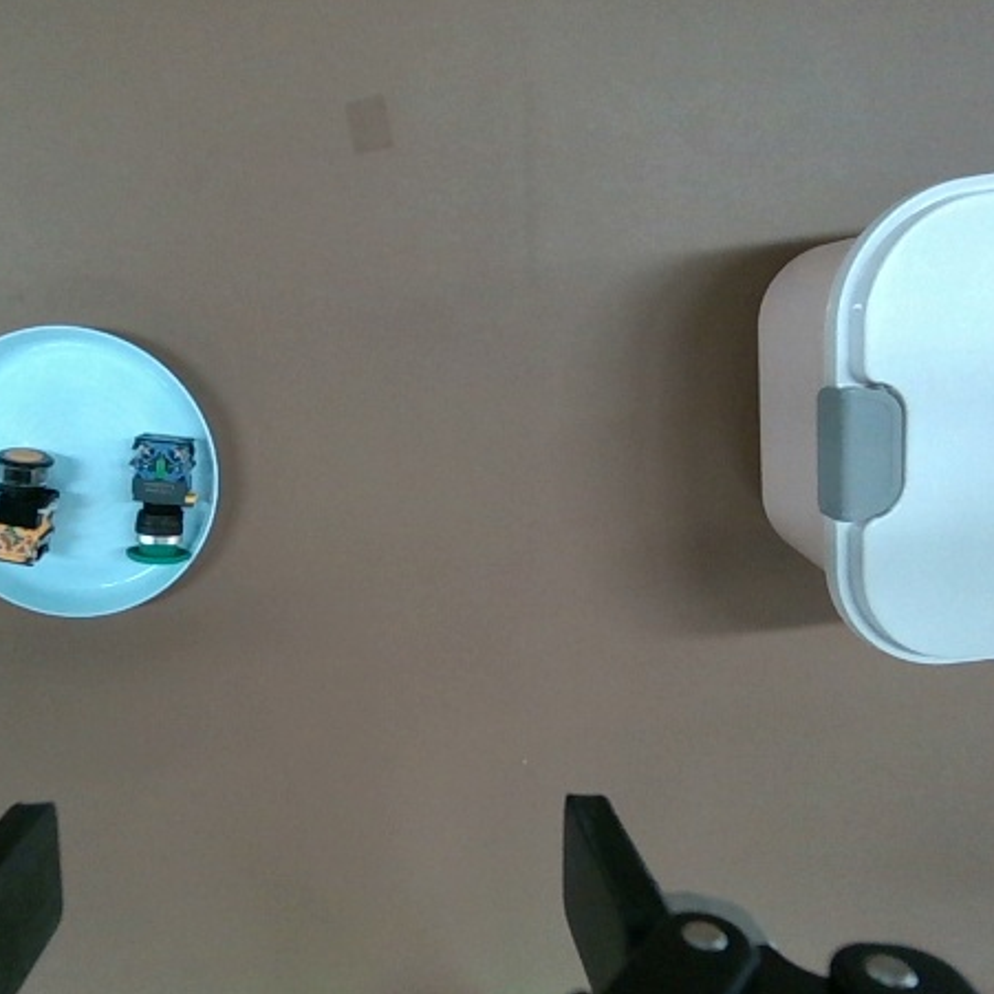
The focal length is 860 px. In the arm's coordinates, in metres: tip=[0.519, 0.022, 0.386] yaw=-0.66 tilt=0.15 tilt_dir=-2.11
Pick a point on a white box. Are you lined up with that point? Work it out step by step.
White box: at (962, 417)
Where the gripper would land: (342, 447)
Offset right in the image ≈ 0.292 m
Offset up in the image ≈ 0.035 m
Image right, in the arm's axes = (cos(yaw), sin(yaw)) = (cos(-0.66), sin(-0.66)) = (0.790, -0.613)
Image up, in the arm's axes = (-sin(yaw), cos(yaw)) = (0.613, 0.790)
Move = offset right · image right + offset up · image up = 0.292 · (0.790, -0.613) + 0.035 · (0.613, 0.790) = (0.252, -0.151) m
Goal = tip + move = (0.519, 0.022) + (0.252, -0.151) = (0.771, -0.129) m
Distance to move = √(0.252² + (-0.151)²) = 0.294 m
Lined up (within 0.02 m)? 0.294 ≥ 0.02, so no
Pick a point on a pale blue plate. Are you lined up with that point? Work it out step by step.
Pale blue plate: at (67, 384)
Where the gripper would land: (342, 447)
Offset right in the image ≈ -0.170 m
Offset up in the image ≈ 0.044 m
Image right, in the arm's axes = (cos(yaw), sin(yaw)) = (cos(-0.66), sin(-0.66)) = (0.790, -0.613)
Image up, in the arm's axes = (-sin(yaw), cos(yaw)) = (0.613, 0.790)
Move = offset right · image right + offset up · image up = -0.170 · (0.790, -0.613) + 0.044 · (0.613, 0.790) = (-0.107, 0.139) m
Goal = tip + move = (0.519, 0.022) + (-0.107, 0.139) = (0.412, 0.161) m
Distance to move = √((-0.107)² + 0.139²) = 0.175 m
Lined up (within 0.02 m)? 0.175 ≥ 0.02, so no
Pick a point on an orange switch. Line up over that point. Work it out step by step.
Orange switch: at (20, 510)
Where the gripper would land: (342, 447)
Offset right in the image ≈ -0.195 m
Offset up in the image ≈ -0.027 m
Image right, in the arm's axes = (cos(yaw), sin(yaw)) = (cos(-0.66), sin(-0.66)) = (0.790, -0.613)
Image up, in the arm's axes = (-sin(yaw), cos(yaw)) = (0.613, 0.790)
Move = offset right · image right + offset up · image up = -0.195 · (0.790, -0.613) + (-0.027) · (0.613, 0.790) = (-0.171, 0.098) m
Goal = tip + move = (0.519, 0.022) + (-0.171, 0.098) = (0.348, 0.120) m
Distance to move = √((-0.171)² + 0.098²) = 0.197 m
Lined up before the move (within 0.02 m)? 0.197 ≥ 0.02, so no
